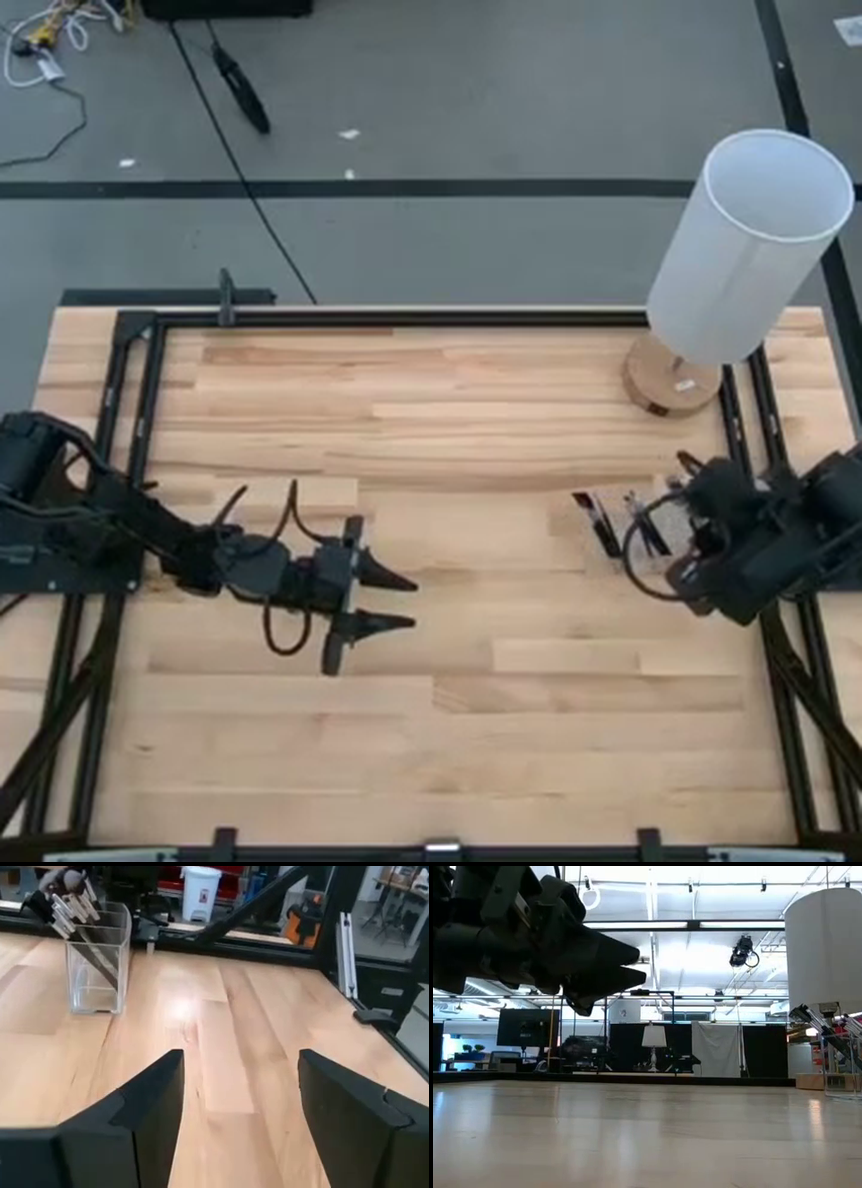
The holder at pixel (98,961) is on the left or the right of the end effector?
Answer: left
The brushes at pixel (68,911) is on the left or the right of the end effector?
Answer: left
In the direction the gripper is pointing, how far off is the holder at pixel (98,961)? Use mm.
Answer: 240 mm
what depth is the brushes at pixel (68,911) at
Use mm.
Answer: 301 mm
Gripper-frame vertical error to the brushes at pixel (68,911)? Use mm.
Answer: up: 37 mm
